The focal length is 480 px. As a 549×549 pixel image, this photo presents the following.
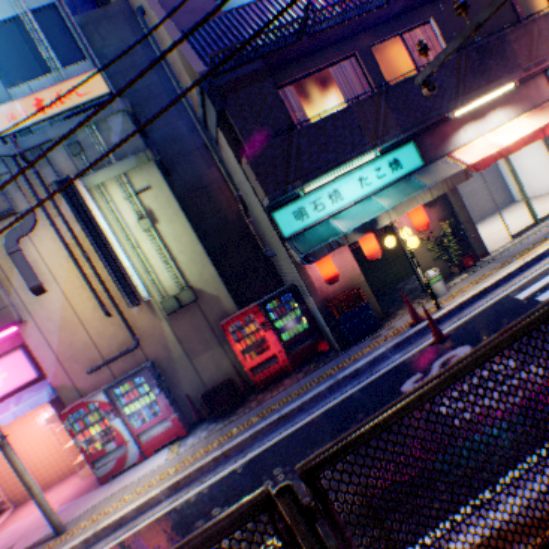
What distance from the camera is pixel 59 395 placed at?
46.8ft

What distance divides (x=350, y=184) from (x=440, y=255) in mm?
3546

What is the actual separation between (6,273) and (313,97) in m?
9.18

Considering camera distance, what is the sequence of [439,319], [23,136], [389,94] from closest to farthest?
[439,319] → [389,94] → [23,136]

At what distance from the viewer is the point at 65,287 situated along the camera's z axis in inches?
538

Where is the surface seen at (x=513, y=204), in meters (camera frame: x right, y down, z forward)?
(10.44, -3.06, 19.35)

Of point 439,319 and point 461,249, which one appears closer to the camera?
point 439,319

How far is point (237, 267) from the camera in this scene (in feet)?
54.6

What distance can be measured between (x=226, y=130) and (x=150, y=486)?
329 inches

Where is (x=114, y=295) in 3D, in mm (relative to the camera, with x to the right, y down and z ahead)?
(-4147, 550, 13777)

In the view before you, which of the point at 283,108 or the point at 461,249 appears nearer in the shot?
the point at 283,108

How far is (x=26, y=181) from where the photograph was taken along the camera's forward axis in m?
13.4

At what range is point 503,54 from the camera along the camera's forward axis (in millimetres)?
11826

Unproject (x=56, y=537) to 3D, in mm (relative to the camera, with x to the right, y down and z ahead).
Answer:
(-4451, 5530, 11088)

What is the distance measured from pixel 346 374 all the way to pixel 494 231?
937 centimetres

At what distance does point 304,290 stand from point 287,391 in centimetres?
277

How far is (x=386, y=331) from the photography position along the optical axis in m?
12.0

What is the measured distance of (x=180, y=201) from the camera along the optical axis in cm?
1645

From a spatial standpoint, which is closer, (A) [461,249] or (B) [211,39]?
(B) [211,39]

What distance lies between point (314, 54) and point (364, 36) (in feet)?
5.05

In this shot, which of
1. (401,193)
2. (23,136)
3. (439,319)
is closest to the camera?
(439,319)

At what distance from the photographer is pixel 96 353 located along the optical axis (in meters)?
13.7

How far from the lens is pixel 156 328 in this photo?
13.9 m
